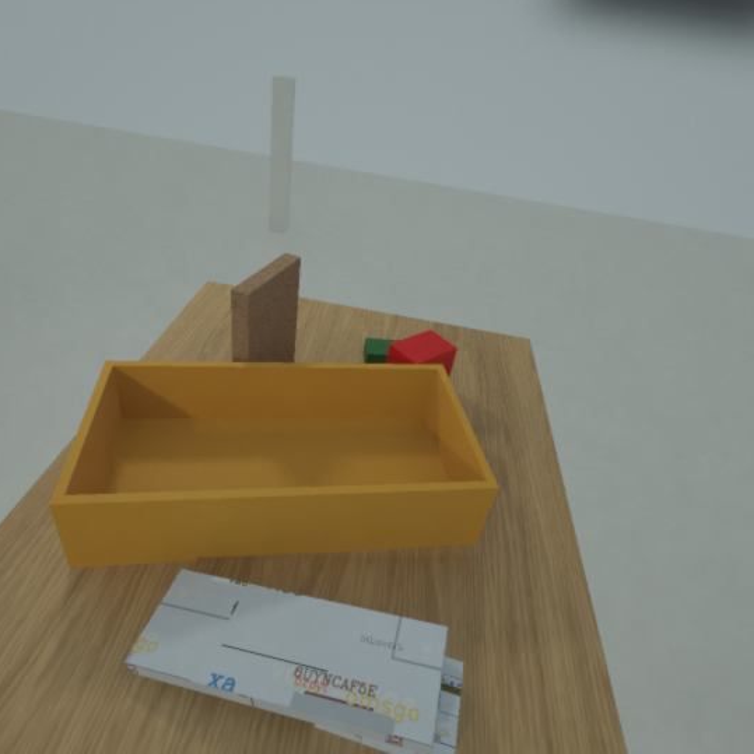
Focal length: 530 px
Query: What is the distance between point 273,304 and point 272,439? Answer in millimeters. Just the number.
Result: 151
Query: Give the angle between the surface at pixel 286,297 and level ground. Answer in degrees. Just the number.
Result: 90
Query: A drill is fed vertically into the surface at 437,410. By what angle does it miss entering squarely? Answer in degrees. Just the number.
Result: 90
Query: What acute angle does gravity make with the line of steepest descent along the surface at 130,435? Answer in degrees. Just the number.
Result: 90
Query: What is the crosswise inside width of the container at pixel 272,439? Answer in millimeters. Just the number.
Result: 166
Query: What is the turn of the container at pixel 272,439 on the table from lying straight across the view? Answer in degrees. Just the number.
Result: 10
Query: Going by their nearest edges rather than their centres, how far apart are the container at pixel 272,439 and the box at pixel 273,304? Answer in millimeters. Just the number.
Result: 14
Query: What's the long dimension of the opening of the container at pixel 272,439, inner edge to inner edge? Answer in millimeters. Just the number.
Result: 345
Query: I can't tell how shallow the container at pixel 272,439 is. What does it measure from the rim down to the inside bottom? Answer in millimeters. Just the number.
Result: 73
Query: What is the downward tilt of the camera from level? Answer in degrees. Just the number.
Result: 37
